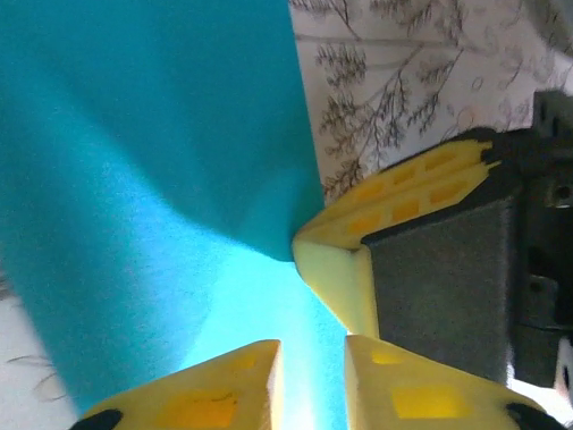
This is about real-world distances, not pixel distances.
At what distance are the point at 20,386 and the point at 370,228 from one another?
3.82 inches

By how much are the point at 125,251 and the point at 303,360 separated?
0.077m

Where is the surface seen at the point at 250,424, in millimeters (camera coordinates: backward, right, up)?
(-62, -5, -29)

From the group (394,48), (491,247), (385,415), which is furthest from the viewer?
(394,48)

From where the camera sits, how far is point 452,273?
103mm

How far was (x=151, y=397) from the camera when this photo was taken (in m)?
0.070

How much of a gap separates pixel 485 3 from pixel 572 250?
10.2 centimetres

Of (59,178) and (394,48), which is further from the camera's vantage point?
(394,48)

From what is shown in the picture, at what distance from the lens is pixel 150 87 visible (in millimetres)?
109

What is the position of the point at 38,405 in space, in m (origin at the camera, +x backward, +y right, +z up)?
(-0.119, -0.065, -0.049)

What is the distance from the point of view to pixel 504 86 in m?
0.173

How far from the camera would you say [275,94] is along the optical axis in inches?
4.95

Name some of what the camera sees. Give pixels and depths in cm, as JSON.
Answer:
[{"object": "sheet", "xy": [121, 117], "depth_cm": 10.8}]

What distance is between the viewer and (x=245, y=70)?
0.392 ft

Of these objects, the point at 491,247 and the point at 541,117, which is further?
the point at 541,117

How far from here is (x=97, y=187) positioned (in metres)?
0.110

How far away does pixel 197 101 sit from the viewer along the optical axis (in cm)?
11.6

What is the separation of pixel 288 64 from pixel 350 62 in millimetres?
22
